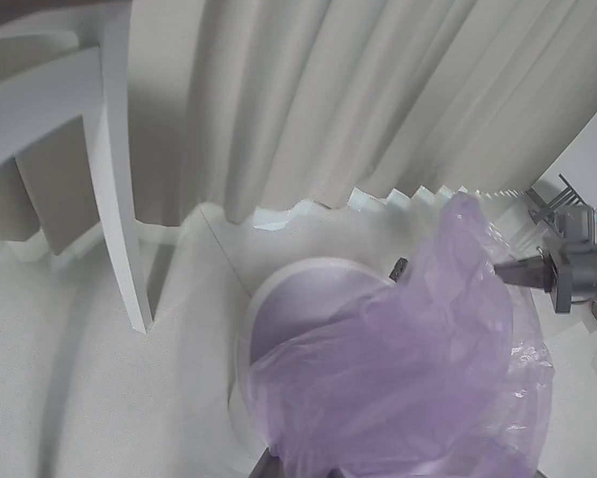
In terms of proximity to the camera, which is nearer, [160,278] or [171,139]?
[171,139]

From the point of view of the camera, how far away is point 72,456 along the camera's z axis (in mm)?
222

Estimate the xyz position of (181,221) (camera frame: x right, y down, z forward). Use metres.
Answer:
(-0.238, -0.042, 0.550)

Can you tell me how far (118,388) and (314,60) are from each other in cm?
59.0

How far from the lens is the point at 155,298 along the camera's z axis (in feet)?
1.46

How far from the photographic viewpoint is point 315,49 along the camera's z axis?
42.6cm

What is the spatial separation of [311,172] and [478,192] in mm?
1288

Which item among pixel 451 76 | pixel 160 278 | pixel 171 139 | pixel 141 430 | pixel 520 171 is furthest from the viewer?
pixel 520 171

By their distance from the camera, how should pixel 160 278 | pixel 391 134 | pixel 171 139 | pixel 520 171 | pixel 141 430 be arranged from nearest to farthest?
pixel 141 430 < pixel 171 139 < pixel 160 278 < pixel 391 134 < pixel 520 171

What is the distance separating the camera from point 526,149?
1.38 m

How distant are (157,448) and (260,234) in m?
0.48

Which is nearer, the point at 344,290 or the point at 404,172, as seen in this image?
the point at 344,290

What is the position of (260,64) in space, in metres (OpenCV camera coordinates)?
(-0.054, -0.265, 0.398)

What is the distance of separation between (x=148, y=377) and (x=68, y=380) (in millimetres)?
123

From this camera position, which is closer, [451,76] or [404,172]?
[451,76]

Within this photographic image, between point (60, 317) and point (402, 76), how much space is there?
2.486ft

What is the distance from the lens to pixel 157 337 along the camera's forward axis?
1.281 ft

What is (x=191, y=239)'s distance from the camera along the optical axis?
571 mm

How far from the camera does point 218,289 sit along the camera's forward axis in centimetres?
50.7

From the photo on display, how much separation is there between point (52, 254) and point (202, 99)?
0.39 metres

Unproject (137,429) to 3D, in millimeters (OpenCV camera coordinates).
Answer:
(-220, 246, 282)

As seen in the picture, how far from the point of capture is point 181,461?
0.27 m

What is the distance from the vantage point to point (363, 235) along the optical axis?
0.79 meters
